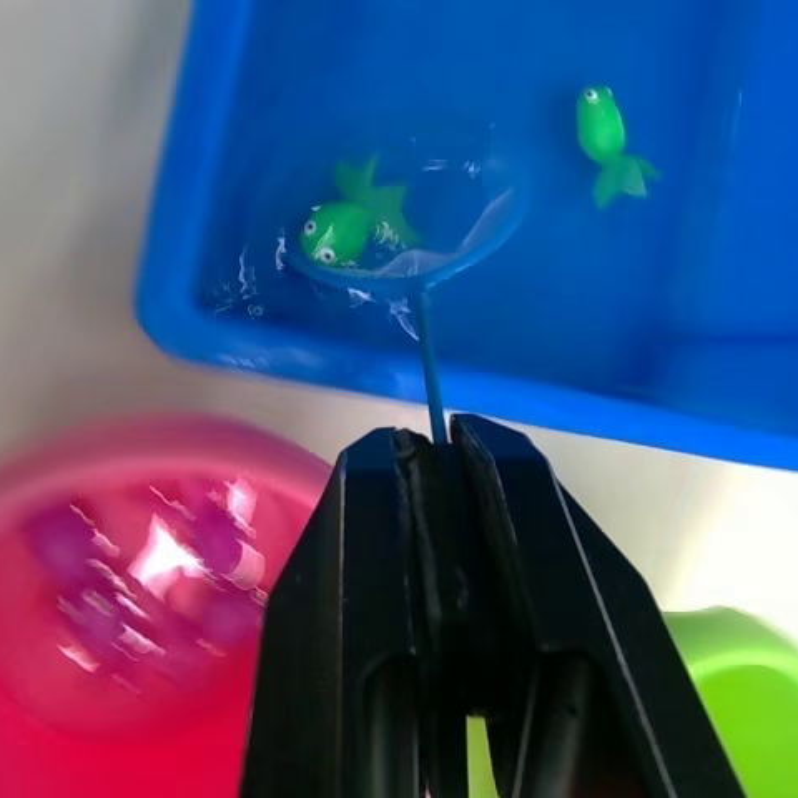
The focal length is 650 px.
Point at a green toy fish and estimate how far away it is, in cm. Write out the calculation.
Position in the image: (334, 233)
Endpoints: (339, 163), (362, 250)
Size in pixels = √((362 − 339)² + (250 − 163)²) = 90 px
Real size ≈ 2.5 cm
Distance = focal length × real size / size in pixels = 650 × 2.5 / 90 = 18.1 cm
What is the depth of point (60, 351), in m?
0.177
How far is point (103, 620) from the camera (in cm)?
18.0
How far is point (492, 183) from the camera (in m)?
0.194
